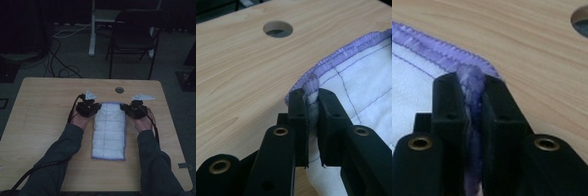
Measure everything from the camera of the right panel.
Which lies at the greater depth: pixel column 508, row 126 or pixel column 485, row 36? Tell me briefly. That would be pixel column 485, row 36.
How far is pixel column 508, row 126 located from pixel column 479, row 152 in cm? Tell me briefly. Around 1.7 centimeters, point to point.
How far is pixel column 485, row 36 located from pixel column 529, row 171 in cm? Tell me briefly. Estimated: 19.5 centimeters.
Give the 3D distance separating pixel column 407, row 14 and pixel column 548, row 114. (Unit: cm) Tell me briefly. Roughly 16.5 centimeters.
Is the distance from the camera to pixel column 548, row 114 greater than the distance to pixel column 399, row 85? Yes
